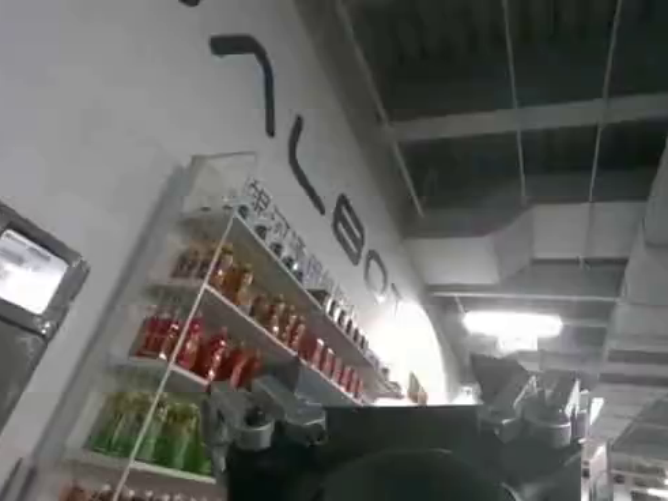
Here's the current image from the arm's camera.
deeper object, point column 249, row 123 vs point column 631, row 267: Point column 631, row 267.
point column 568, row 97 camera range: 3.68 meters.
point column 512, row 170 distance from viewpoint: 5.19 meters.
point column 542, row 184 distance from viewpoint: 4.97 meters.
